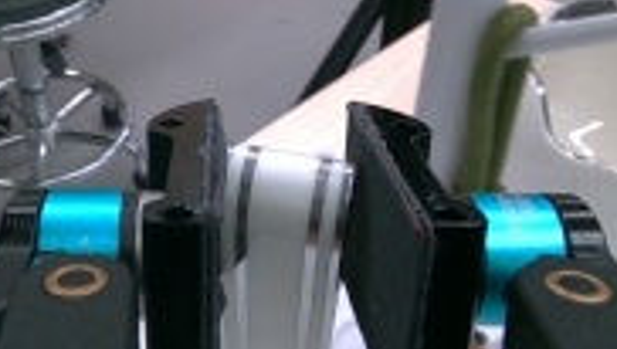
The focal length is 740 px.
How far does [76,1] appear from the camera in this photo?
980 millimetres

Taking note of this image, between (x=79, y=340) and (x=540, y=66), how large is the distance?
1.131ft

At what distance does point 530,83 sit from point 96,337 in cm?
31.7

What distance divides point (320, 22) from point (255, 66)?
237 millimetres

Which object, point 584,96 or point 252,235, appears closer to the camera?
point 252,235

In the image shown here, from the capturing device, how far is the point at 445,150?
0.780 ft

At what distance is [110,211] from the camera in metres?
0.09

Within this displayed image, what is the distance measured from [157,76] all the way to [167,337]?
1.55 m

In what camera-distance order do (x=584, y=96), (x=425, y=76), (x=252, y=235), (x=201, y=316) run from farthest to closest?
(x=584, y=96), (x=425, y=76), (x=252, y=235), (x=201, y=316)

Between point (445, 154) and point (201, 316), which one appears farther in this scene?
point (445, 154)

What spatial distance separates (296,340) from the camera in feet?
0.37

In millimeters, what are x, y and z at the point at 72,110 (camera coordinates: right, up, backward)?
(-431, 117, -1296)

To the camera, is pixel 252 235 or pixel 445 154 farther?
pixel 445 154

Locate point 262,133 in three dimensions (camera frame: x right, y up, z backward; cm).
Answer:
(-3.3, 2.8, -50.5)

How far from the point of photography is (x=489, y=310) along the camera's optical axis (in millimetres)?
85

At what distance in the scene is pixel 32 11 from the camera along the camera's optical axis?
3.094 ft

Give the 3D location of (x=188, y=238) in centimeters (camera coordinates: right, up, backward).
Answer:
(-1.3, -0.7, -7.9)

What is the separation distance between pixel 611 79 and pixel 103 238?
0.38m

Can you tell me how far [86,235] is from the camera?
83mm

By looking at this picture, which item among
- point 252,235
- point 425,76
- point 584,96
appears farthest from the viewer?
point 584,96

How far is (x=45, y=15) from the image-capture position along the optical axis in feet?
3.12

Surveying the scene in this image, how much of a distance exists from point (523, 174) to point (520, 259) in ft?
0.94

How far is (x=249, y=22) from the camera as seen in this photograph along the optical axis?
5.767ft
